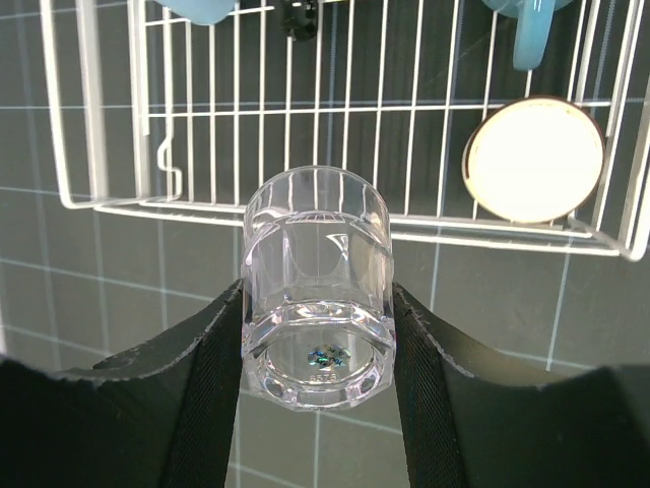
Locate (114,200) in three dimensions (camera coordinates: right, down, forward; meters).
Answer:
(-0.195, -0.039, 0.362)

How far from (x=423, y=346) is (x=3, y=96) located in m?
0.66

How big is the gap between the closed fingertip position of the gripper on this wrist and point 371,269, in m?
0.03

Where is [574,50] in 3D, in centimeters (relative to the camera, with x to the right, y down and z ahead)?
(18.8, -14.7, 29.8)

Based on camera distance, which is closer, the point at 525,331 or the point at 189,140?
the point at 525,331

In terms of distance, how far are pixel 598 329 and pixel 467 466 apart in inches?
13.00

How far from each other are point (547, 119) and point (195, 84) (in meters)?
0.34

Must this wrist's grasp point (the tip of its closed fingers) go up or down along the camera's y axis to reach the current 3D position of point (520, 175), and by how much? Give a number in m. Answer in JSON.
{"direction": "up", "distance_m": 0.055}

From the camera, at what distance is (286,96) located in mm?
383

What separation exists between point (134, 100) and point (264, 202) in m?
0.33

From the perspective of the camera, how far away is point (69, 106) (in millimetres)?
487

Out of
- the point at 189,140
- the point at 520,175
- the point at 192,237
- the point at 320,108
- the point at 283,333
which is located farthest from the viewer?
the point at 192,237

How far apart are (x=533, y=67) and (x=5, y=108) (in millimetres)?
630

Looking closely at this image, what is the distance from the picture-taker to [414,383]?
0.10 meters

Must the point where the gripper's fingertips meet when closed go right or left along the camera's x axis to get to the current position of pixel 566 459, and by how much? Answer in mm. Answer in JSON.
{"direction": "right", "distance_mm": 31}

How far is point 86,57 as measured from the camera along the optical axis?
1.085 ft

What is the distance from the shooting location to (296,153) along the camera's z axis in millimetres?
393

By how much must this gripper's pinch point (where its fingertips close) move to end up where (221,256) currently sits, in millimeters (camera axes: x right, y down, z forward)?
(-115, -3, 297)

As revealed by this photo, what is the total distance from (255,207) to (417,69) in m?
0.25

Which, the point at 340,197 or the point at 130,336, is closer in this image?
the point at 340,197

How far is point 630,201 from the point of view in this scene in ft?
0.73

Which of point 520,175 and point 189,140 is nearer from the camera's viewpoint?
point 520,175

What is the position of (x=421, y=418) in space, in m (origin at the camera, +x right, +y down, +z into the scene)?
(0.024, 0.043, 0.098)

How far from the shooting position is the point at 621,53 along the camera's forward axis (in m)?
0.29

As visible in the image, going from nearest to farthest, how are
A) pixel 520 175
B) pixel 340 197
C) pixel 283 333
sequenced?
pixel 283 333 → pixel 340 197 → pixel 520 175

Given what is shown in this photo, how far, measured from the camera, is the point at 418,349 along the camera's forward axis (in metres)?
0.10

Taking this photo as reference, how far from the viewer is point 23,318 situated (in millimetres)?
593
